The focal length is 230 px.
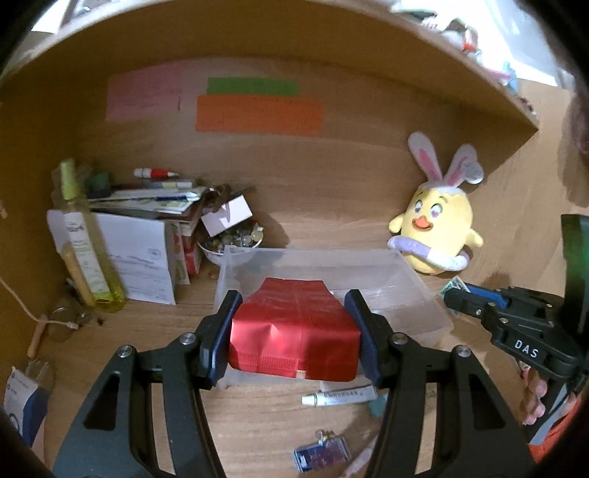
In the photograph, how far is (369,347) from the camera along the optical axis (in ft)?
0.250

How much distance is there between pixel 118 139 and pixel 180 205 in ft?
0.689

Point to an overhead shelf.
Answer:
(460, 85)

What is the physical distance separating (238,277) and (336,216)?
23.1 cm

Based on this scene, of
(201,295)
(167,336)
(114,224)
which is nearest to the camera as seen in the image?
(114,224)

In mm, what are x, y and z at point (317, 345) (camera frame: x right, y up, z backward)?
(9, -43, -82)

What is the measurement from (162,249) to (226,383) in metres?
0.167

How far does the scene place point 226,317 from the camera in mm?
89

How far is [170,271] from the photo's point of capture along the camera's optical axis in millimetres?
260

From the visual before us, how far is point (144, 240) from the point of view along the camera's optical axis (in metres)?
0.226

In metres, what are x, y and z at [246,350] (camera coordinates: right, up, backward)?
(-0.019, -0.045, -0.082)

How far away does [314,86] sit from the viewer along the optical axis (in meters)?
0.307

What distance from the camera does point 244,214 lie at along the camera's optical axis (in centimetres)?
32.4

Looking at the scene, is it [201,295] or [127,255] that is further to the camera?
[201,295]

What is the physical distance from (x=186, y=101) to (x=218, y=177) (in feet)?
0.474

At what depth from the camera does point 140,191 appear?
0.257 meters

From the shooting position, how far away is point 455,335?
26.6 cm

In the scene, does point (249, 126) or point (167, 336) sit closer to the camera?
point (167, 336)
